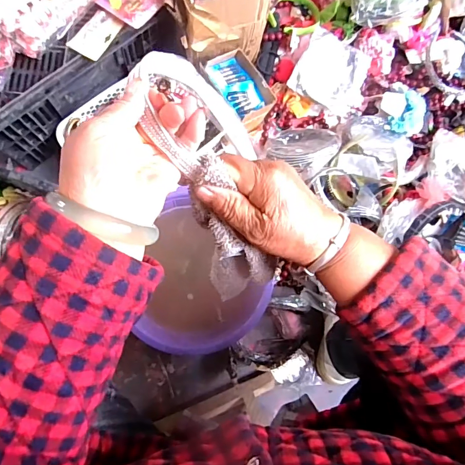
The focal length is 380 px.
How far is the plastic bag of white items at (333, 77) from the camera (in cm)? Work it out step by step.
Opposite edges: (295, 63), (362, 102)
Physical span ~ 16.7 cm
Span in the image = sqrt((362 - 295)**2 + (102 - 63)**2) = 78 px
Depth = focal length * physical span / span in the image = 380 * 16.7 / 78 = 81.4 cm
